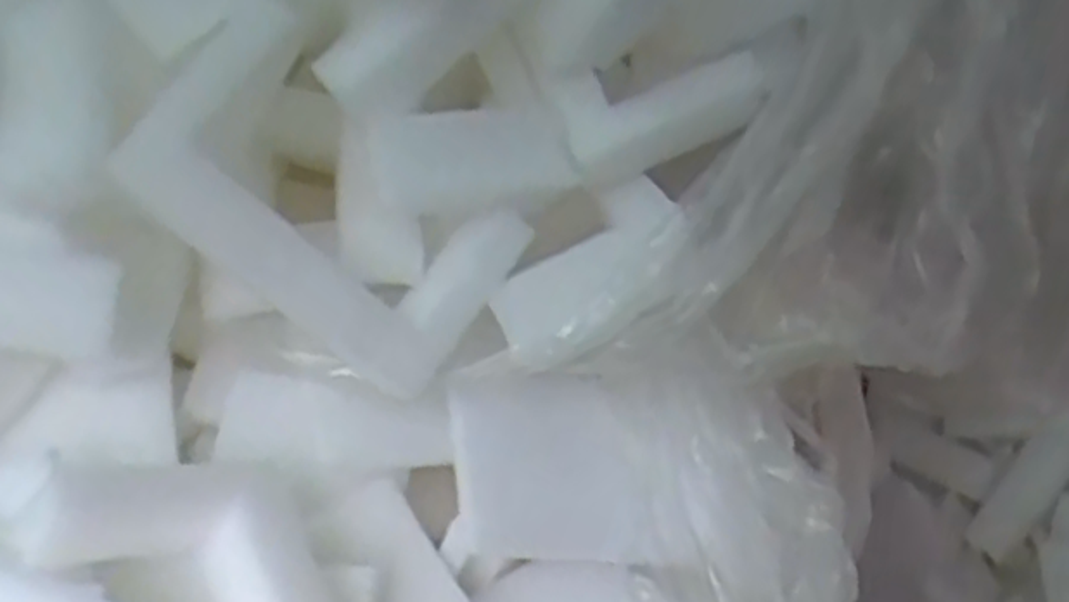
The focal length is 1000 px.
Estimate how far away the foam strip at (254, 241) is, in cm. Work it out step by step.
Edges: (129, 139), (423, 390)
Actual span ≈ 18.2 cm
Span in pixels = √((423 - 129)² + (390 - 139)²) = 387 px
Depth = focal length · actual span / span in pixels = 1000 · 18.2 / 387 = 47.0 cm
